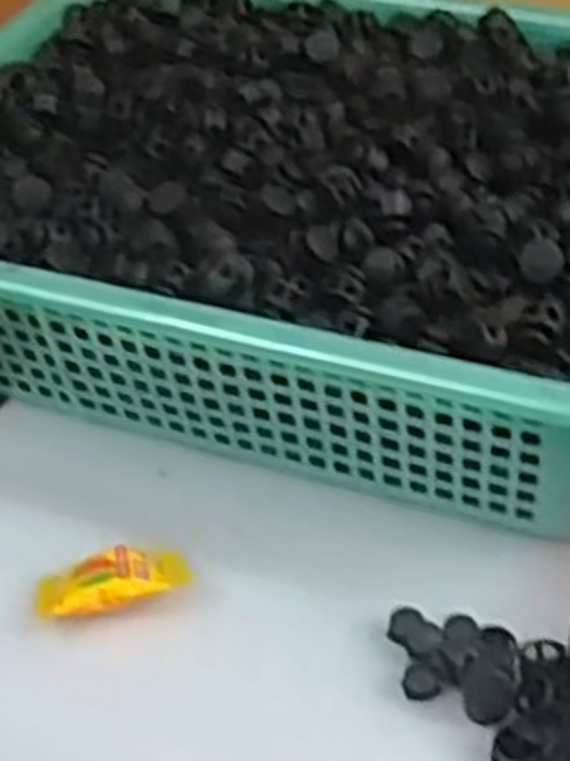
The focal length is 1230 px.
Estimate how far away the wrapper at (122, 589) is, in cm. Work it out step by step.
Edge pixels: (33, 608), (184, 558)
Physical size ≈ 6.1 cm
Size in pixels = √((184 - 33)² + (608 - 558)²) = 159 px
Distance = focal length × physical size / size in pixels = 1230 × 6.1 / 159 = 47.2 cm
